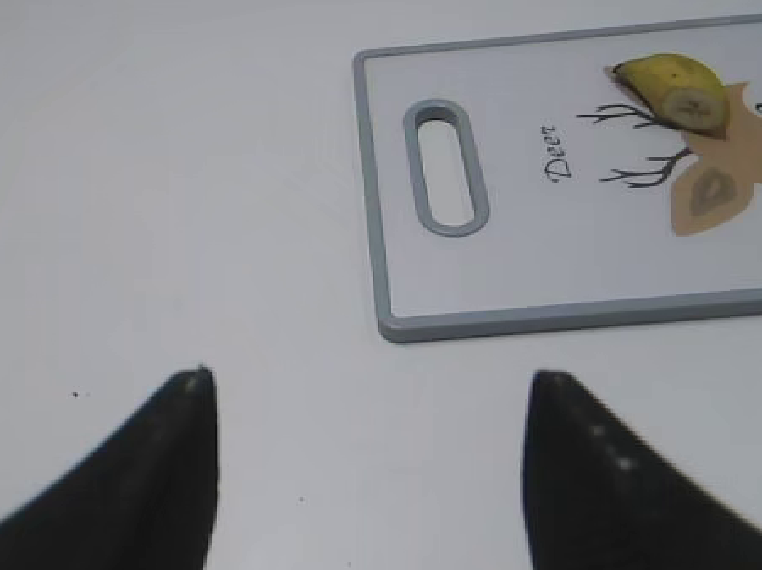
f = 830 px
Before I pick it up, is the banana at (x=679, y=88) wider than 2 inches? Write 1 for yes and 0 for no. 0
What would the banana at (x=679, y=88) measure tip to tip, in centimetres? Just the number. 7.1
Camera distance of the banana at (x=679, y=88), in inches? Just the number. 18.8
